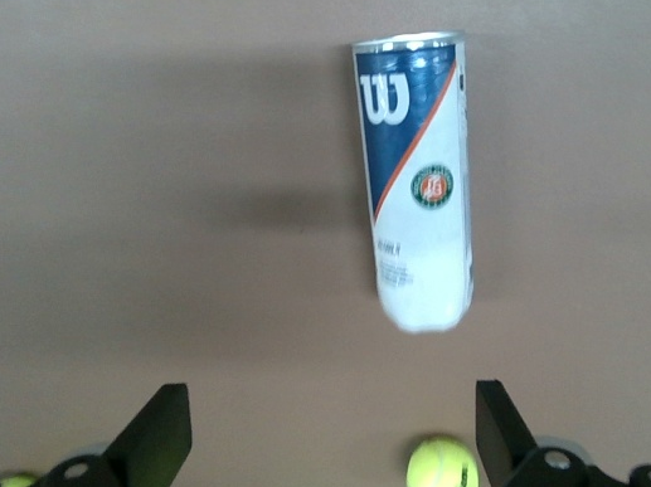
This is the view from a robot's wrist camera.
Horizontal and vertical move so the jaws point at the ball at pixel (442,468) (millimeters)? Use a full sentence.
Lining up the fingers on the ball at pixel (442,468) means moving them 84 millimeters to the right and 209 millimeters down.
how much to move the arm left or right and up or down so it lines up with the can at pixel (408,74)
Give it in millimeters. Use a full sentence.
Relative to where the gripper currently aims, the can lies 38 millimeters to the right and 127 millimeters up.
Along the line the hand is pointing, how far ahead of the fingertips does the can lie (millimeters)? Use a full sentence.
In the gripper's forward direction, the gap from the tips to the can measures 146 millimeters.
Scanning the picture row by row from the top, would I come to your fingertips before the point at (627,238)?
No.
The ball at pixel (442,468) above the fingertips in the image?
No.
